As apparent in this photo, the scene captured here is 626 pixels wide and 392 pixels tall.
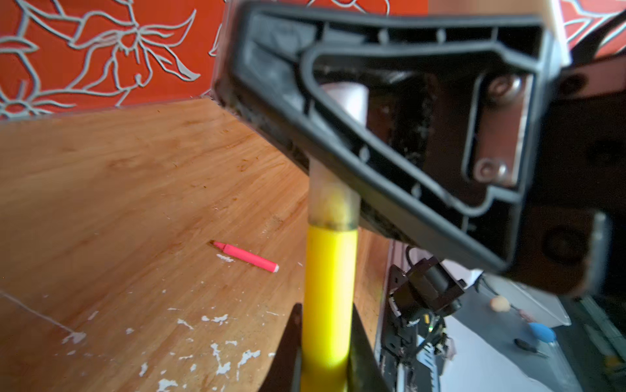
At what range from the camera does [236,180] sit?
514 mm

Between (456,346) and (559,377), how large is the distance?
13.63 inches

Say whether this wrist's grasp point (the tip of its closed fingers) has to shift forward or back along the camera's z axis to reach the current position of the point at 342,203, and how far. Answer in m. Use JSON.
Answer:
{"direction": "back", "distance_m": 0.031}

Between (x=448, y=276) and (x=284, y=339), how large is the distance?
379 mm

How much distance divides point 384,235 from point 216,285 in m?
0.34

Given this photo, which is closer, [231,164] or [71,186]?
[71,186]

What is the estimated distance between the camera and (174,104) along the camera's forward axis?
607 millimetres

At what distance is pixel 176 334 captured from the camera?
0.904 feet

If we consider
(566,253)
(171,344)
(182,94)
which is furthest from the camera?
(182,94)

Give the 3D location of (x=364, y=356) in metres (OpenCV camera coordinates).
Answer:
(0.014, 0.049, 0.069)

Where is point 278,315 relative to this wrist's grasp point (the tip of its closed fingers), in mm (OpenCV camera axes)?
(-62, 136, 253)

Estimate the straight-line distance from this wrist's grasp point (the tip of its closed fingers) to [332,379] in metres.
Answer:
0.03

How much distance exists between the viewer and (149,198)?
384 millimetres

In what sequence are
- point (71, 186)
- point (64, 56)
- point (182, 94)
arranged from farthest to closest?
1. point (182, 94)
2. point (64, 56)
3. point (71, 186)

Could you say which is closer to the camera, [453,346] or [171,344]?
[171,344]

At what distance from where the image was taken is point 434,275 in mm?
372

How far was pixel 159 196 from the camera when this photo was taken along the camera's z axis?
0.40 m

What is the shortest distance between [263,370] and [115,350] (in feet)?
0.56

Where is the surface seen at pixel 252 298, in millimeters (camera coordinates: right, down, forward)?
(-103, 162, 346)

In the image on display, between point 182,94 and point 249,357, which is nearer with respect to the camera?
point 249,357

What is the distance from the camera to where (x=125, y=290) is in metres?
0.28

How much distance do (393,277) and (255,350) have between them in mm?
336

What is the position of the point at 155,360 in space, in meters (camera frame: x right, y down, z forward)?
(-0.187, 0.184, 0.252)

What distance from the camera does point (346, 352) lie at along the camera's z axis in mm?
70

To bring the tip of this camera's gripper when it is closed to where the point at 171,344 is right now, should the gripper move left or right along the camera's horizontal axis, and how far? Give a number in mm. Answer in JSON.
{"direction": "left", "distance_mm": 178}

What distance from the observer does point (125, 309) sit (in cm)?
27.0

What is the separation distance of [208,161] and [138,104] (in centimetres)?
24.2
